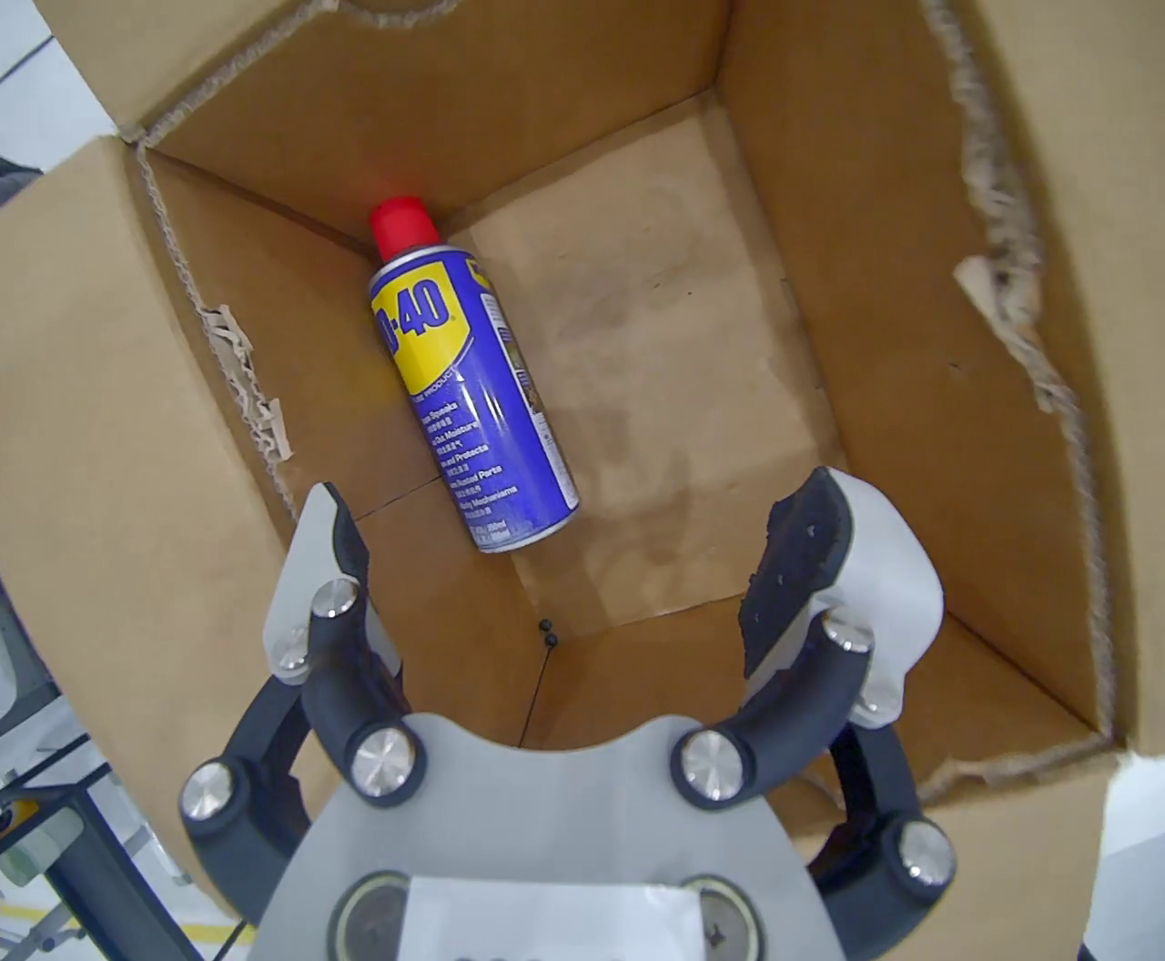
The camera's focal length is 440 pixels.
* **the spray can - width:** 63 millimetres.
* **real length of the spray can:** 197 millimetres.
